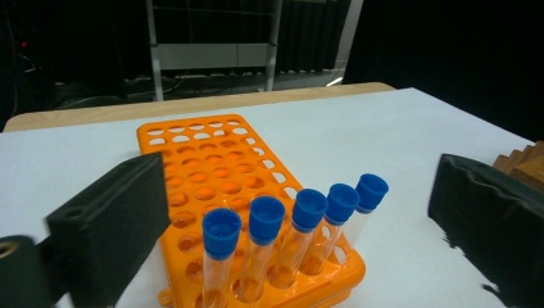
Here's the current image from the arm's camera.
whether the spot at [150, 41] is farther from the viewer than the wooden rack at [522, 164]

yes

Which of the spot at [403, 155] and the spot at [16, 217] is at the greater distance from the camera? Reply in plain English.

The spot at [403, 155] lies farther out.

I'm wondering how far the wooden rack at [522, 164] is from the orange rack at [225, 186]. [millimetres] Reply in plain English.

I'd say 279 mm.

Give the 3D distance separating the spot at [311, 67] and the spot at [16, 217]. [millimetres] Reply in plain English.

I'd say 2629 mm.

What depth does the camera see the orange rack at [225, 186] at (millimetres)? Reply in plain English.

The camera is 246 mm from the orange rack at [225, 186].

How far off is the spot at [40, 86] from whoever took this picture (millimetres)? Reply in plain English.

It's about 1441 mm away.

Which is closest to the camera between the spot at [470, 86] and the spot at [311, 67]? Reply in plain English.

The spot at [470, 86], I think.

Depth to the spot at [300, 226], please. [millimetres] Reply in plain English.

141 mm, roughly.

